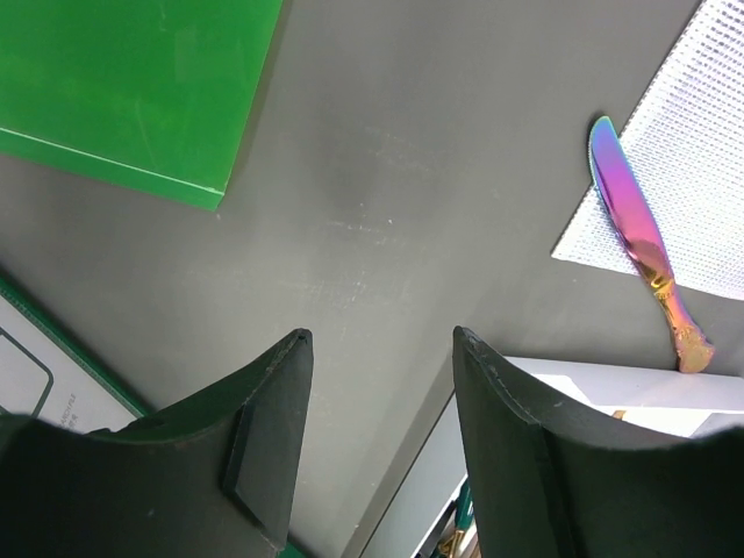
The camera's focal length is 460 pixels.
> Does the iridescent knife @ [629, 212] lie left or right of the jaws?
Right
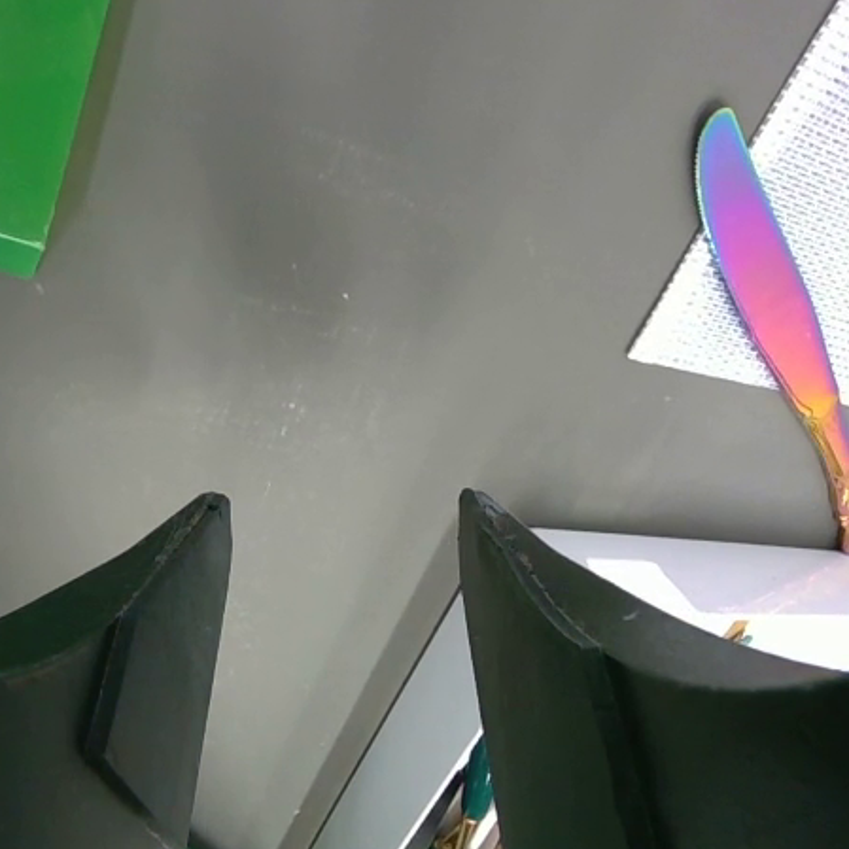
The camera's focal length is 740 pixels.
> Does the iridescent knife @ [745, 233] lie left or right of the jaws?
Right
